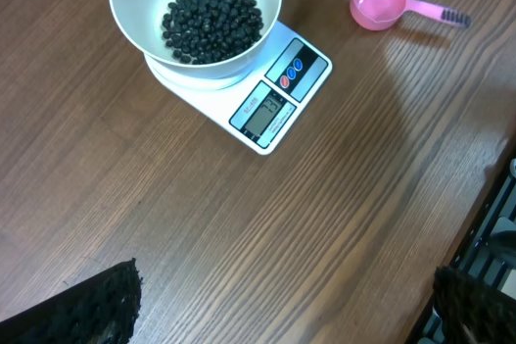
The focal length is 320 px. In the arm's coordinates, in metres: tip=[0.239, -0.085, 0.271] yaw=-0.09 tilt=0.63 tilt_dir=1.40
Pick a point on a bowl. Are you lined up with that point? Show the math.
Bowl: pixel (138, 6)
Where the gripper would land if lowered straight down: (278, 237)
Error right in the picture ≈ -0.155 m
Error up in the picture ≈ 0.241 m
Picture right, in the arm's axes = (cos(yaw), sin(yaw)) = (cos(-0.09), sin(-0.09)) = (0.996, -0.090)
Picture up, in the arm's axes = (-sin(yaw), cos(yaw)) = (0.090, 0.996)
Move = error right * picture right + error up * picture up = -0.155 * (0.996, -0.090) + 0.241 * (0.090, 0.996) = (-0.133, 0.254) m
Target = tip + move = (0.239, -0.085) + (-0.133, 0.254) = (0.106, 0.169) m
Length of the move = sqrt((-0.133)^2 + 0.254^2) = 0.287 m
Lined up (within 0.02 m)? 0.287 >= 0.02, so no
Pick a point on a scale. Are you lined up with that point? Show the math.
Scale: pixel (256, 100)
Where the gripper would land if lowered straight down: (278, 237)
Error right in the picture ≈ -0.030 m
Error up in the picture ≈ 0.160 m
Picture right, in the arm's axes = (cos(yaw), sin(yaw)) = (cos(-0.09), sin(-0.09)) = (0.996, -0.090)
Picture up, in the arm's axes = (-sin(yaw), cos(yaw)) = (0.090, 0.996)
Move = error right * picture right + error up * picture up = -0.030 * (0.996, -0.090) + 0.160 * (0.090, 0.996) = (-0.015, 0.162) m
Target = tip + move = (0.239, -0.085) + (-0.015, 0.162) = (0.224, 0.077) m
Length of the move = sqrt((-0.015)^2 + 0.162^2) = 0.163 m
Lined up (within 0.02 m)? 0.163 >= 0.02, so no
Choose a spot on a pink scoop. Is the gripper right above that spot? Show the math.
Pink scoop: pixel (377, 6)
Where the gripper would land if lowered straight down: (278, 237)
Error right in the picture ≈ 0.124 m
Error up in the picture ≈ 0.300 m
Picture right, in the arm's axes = (cos(yaw), sin(yaw)) = (cos(-0.09), sin(-0.09)) = (0.996, -0.090)
Picture up, in the arm's axes = (-sin(yaw), cos(yaw)) = (0.090, 0.996)
Move = error right * picture right + error up * picture up = 0.124 * (0.996, -0.090) + 0.300 * (0.090, 0.996) = (0.151, 0.288) m
Target = tip + move = (0.239, -0.085) + (0.151, 0.288) = (0.390, 0.203) m
Length of the move = sqrt(0.151^2 + 0.288^2) = 0.325 m
Lined up (within 0.02 m)? 0.325 >= 0.02, so no
